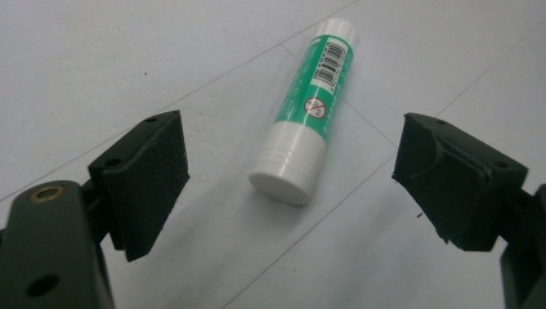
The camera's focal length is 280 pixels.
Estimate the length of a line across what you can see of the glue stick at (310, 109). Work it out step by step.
Real span ≈ 2.2 cm
Opposite edges: (284, 99), (331, 118)
Span in the image = √((331 − 284)² + (118 − 99)²) = 51 px
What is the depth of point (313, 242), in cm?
11.8
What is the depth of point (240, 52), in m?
0.164
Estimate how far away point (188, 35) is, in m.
0.169
